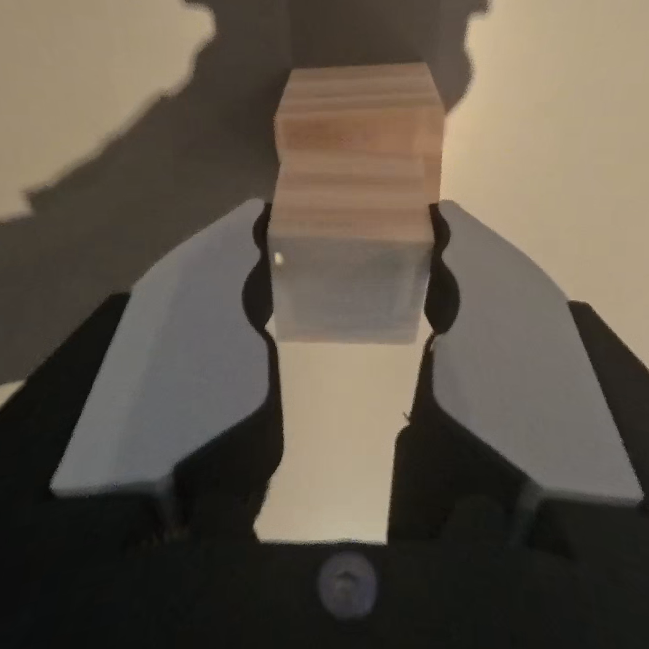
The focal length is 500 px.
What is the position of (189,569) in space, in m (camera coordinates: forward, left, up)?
(0.056, 0.013, -0.024)

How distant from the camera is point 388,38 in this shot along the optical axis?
0.163 metres

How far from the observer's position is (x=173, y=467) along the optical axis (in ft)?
0.224

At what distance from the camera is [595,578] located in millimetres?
54

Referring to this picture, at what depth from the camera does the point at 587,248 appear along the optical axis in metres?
0.224

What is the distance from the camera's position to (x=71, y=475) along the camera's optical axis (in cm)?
6.8

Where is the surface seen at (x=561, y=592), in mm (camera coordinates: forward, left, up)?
(53, -24, -26)

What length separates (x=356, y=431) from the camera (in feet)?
1.098

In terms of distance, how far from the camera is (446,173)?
0.659ft

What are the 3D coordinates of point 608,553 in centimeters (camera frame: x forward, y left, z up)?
(5.9, -3.2, -2.5)

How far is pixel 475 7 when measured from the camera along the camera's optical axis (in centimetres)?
15.4

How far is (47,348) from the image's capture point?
0.292 metres
